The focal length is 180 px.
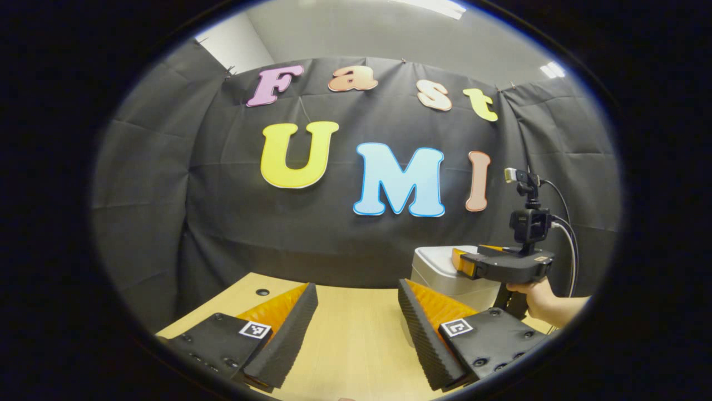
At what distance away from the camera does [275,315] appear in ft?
0.282

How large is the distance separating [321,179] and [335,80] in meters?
0.624

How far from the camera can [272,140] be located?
0.697 meters

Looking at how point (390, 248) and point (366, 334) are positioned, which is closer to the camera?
point (366, 334)

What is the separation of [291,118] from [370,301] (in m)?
0.970

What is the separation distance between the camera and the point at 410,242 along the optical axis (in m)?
0.717

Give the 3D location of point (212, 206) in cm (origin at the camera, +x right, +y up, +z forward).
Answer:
(-72.5, -0.6, 70.6)

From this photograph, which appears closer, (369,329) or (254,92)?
(369,329)

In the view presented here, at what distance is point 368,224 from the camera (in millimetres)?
719

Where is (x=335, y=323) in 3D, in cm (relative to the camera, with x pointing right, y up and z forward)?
(-5.8, -43.7, 45.7)

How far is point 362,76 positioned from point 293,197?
0.802 m

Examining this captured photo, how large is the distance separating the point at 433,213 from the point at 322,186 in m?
0.476

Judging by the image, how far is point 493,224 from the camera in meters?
0.720

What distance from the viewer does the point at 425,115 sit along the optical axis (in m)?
0.710

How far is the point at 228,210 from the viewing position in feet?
2.330

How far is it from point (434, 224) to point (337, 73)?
984 mm

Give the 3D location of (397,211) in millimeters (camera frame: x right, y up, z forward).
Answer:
(180, -28, 703)

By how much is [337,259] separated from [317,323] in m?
0.331

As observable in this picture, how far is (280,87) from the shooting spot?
2.340ft

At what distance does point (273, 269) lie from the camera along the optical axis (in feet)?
2.392
